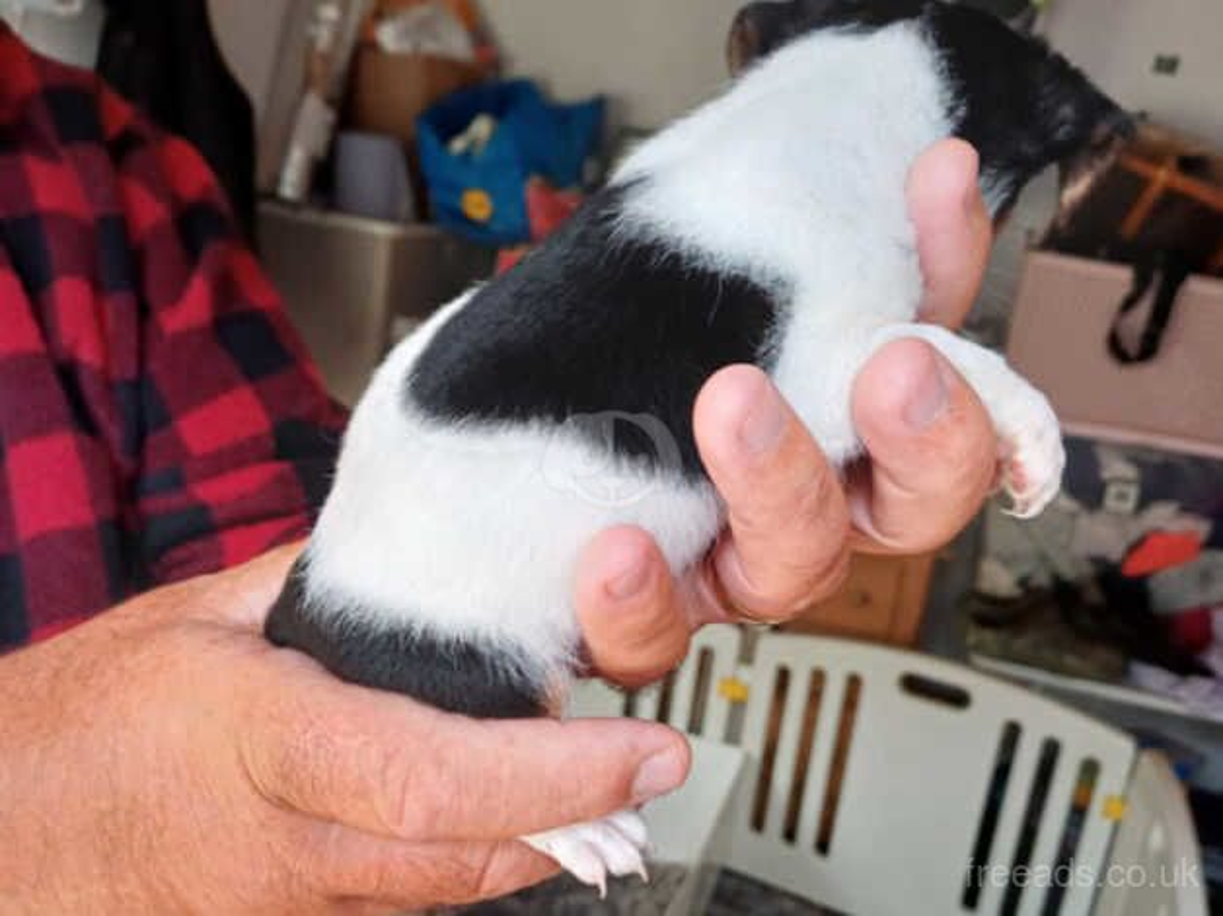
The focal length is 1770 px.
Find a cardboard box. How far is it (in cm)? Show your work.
Position in the image: (402, 90)
Edge pixels: (349, 106), (478, 67)
Size in pixels = sqrt((478 - 349)^2 + (106 - 67)^2) = 135 px
Physical size: about 25.3 cm
Distance from the camera = focal length * physical size / size in pixels = 1770 * 25.3 / 135 = 331.7 cm
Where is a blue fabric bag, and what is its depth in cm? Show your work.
Position in the image: (505, 156)
Edge pixels: (429, 199), (602, 100)
Size in pixels = sqrt((602 - 429)^2 + (199 - 100)^2) = 199 px
Physical size: about 36.3 cm
Distance from the camera = focal length * physical size / size in pixels = 1770 * 36.3 / 199 = 322.9 cm
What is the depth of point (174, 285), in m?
2.28
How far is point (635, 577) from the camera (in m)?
1.58
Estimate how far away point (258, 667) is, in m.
1.67
